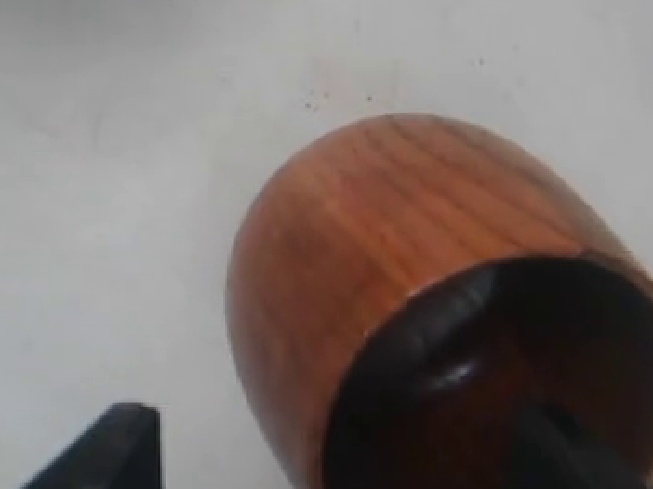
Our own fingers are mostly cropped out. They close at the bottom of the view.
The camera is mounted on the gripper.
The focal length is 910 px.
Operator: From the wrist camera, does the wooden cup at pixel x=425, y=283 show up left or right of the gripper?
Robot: I'm going with right.
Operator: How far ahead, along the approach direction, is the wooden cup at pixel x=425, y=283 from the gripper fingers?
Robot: Still 19 mm.
